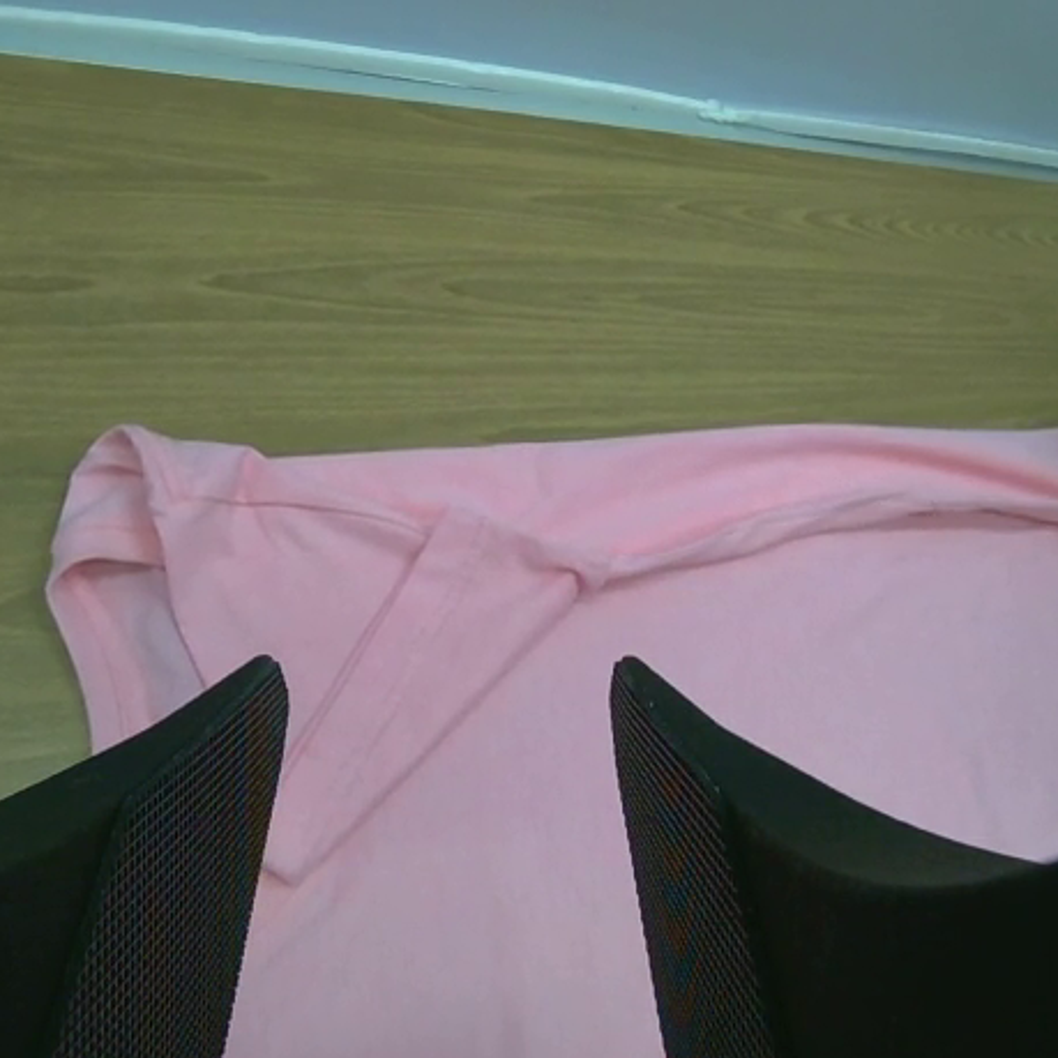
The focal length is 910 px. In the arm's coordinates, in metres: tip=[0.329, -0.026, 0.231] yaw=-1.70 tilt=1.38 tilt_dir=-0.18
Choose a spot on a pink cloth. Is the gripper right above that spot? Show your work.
Pink cloth: at (953, 621)
Where the gripper would land: (319, 870)
Gap right in the picture ≈ 0.319 m
Gap up in the picture ≈ 0.134 m
Picture right, in the arm's axes = (cos(yaw), sin(yaw)) = (cos(-1.70), sin(-1.70)) = (-0.129, -0.992)
Picture up, in the arm's axes = (-sin(yaw), cos(yaw)) = (0.992, -0.129)
Move = gap right × picture right + gap up × picture up = 0.319 × (-0.129, -0.992) + 0.134 × (0.992, -0.129) = (0.092, -0.334) m
New position = tip + move = (0.329, -0.026) + (0.092, -0.334) = (0.421, -0.360) m
Distance to move = √(0.092² + (-0.334)²) = 0.346 m
Lined up (within 0.02 m)? 0.346 ≥ 0.02, so no
